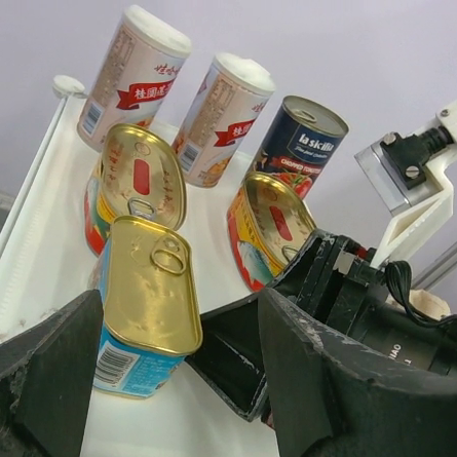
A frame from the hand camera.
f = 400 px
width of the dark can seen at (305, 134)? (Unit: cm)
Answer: About 6.7 cm
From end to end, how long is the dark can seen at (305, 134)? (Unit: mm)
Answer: About 95 mm
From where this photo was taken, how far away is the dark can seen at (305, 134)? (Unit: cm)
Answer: About 39.0 cm
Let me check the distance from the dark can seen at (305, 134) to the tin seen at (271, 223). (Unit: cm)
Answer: About 10.3 cm
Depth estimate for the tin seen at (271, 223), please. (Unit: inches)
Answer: About 14.1 in
